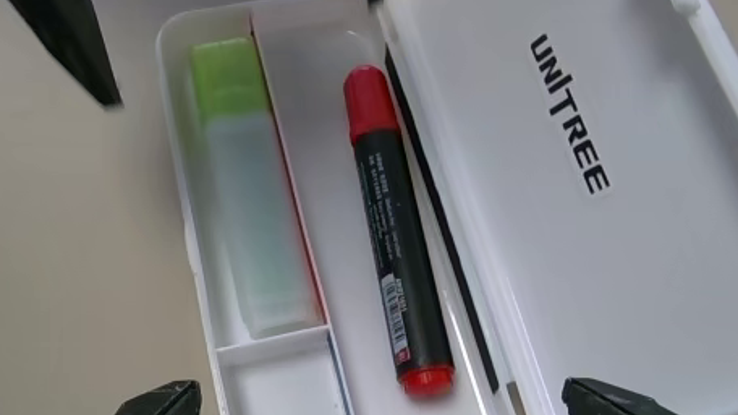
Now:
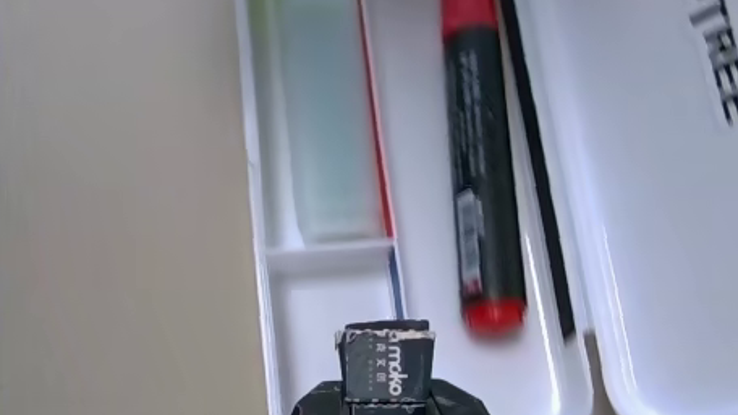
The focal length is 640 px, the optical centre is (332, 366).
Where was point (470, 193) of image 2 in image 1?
[390, 274]
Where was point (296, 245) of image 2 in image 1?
[244, 339]
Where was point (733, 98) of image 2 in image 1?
[592, 173]
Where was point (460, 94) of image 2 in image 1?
[372, 191]
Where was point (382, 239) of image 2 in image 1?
[319, 324]
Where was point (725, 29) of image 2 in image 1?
[576, 118]
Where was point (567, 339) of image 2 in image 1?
[495, 393]
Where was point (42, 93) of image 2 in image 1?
[4, 232]
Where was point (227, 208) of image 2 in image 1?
[179, 313]
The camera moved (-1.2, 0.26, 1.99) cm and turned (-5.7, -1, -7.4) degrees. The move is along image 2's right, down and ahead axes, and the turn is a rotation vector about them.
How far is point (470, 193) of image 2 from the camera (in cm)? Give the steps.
Same point in image 1: (390, 274)
Lens distortion: small
Without the rotation = (390, 274) rotated by (5.7, 1, 7.4) degrees = (418, 217)
Parallax in x = 418 - 470 = -52 px
Pixels from centre = 418 - 332 = 86 px
Depth = (focal length × move right - pixels from centre × move ahead) / parallax = (640 × (-1.2) - 86 × 1.99) / (-52) = (-768 - 171.14) / (-52) = -939.14 / (-52) = 18.1 cm
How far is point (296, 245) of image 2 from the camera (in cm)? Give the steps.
Same point in image 1: (244, 339)
Lens distortion: small
Without the rotation = (244, 339) rotated by (5.7, 1, 7.4) degrees = (263, 265)
Parallax in x = 263 - 296 = -33 px
Pixels from centre = 263 - 332 = -69 px
Depth = (focal length × move right - pixels from centre × move ahead) / parallax = (640 × (-1.2) - (-69) × 1.99) / (-33) = (-768 - (-137.31)) / (-33) = -630.69 / (-33) = 19.1 cm
